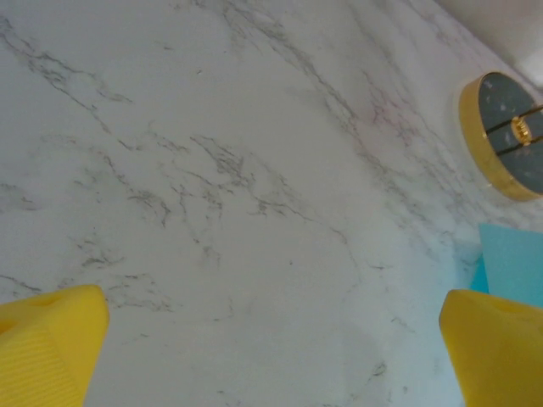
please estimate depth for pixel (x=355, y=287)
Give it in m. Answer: ~0.240 meters
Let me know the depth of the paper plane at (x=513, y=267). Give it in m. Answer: ~0.252 meters
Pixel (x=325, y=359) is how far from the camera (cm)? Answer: ~21.4 centimeters
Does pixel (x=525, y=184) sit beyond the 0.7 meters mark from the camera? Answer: No
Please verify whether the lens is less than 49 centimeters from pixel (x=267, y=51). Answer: Yes
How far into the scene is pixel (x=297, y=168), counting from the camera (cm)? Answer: ~24.5 centimeters
